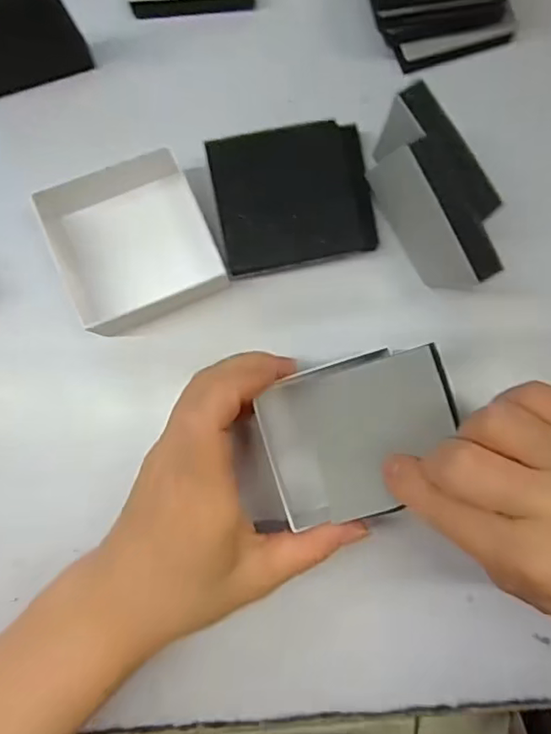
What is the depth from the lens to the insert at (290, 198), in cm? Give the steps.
Edge pixels: (217, 214), (369, 184)
Physical span parallel to the image plane ≈ 7.7 cm
Span in pixels = sqrt((369 - 217)^2 + (214 - 184)^2) = 155 px
Focal length ≈ 580 px
Distance = focal length * physical span / span in pixels = 580 * 7.7 / 155 = 28.8 cm
